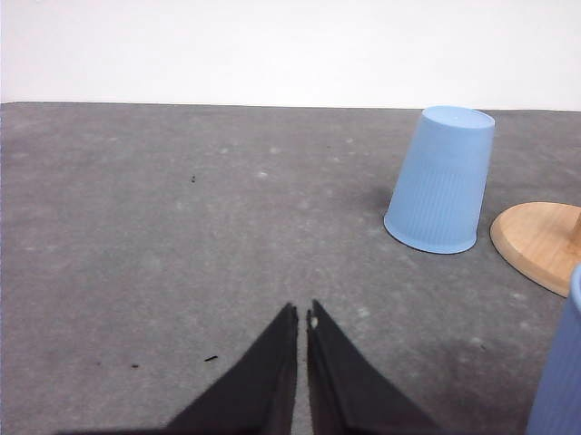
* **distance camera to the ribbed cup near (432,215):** 35.1 centimetres
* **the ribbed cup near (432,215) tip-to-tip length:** 12.5 centimetres
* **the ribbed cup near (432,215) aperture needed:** 6.9 centimetres
